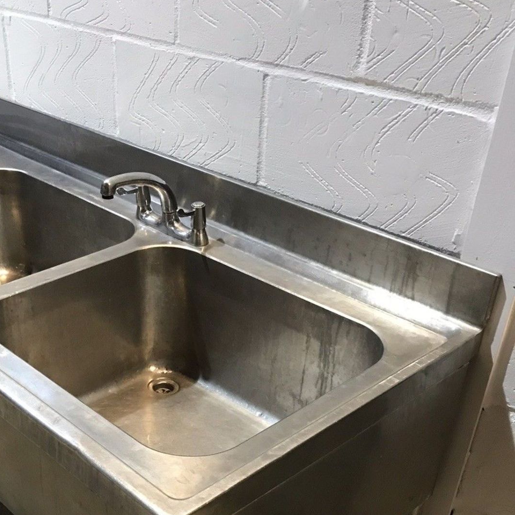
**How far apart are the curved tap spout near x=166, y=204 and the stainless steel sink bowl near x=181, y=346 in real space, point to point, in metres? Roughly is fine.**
0.3

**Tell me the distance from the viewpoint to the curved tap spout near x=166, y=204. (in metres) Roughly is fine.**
2.0

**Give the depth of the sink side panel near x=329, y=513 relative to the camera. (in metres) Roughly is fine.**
1.7

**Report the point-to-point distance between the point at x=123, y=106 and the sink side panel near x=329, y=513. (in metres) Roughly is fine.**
0.9

